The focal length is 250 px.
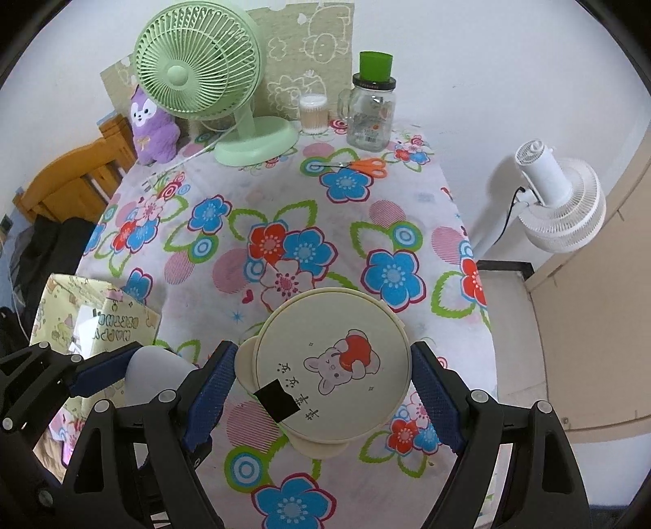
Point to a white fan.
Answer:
[557,204]

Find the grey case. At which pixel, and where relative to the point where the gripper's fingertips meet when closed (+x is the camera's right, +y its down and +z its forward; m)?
(154, 374), offset (-0.090, 0.014, -0.026)

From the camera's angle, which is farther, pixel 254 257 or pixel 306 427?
pixel 254 257

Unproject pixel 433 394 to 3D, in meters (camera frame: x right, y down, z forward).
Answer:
(0.042, 0.044, 0.082)

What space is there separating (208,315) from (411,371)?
0.250 m

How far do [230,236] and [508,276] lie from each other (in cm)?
136.6

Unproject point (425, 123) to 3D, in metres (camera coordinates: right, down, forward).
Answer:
(0.244, -0.371, 0.480)

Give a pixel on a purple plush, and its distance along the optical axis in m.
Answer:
(152, 122), 0.361 m

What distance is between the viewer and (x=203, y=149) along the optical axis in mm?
437

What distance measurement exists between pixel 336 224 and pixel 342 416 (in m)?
0.274

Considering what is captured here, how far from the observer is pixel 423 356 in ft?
0.323

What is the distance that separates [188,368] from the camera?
4.33 inches

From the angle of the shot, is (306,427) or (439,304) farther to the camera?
(439,304)

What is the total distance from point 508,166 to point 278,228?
27.53 inches

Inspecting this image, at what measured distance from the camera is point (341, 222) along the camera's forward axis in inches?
13.28

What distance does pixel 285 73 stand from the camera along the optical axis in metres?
0.385

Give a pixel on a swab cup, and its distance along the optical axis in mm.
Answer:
(313, 114), 409 mm

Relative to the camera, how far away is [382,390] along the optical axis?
104mm

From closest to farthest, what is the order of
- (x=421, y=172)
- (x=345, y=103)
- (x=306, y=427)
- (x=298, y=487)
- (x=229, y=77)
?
(x=306, y=427), (x=298, y=487), (x=229, y=77), (x=421, y=172), (x=345, y=103)

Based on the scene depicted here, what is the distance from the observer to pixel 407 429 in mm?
216

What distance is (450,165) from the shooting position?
0.582 m

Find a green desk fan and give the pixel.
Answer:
[203, 77]

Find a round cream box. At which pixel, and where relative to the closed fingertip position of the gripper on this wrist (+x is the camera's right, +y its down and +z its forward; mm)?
(333, 362), offset (3, 1, -21)
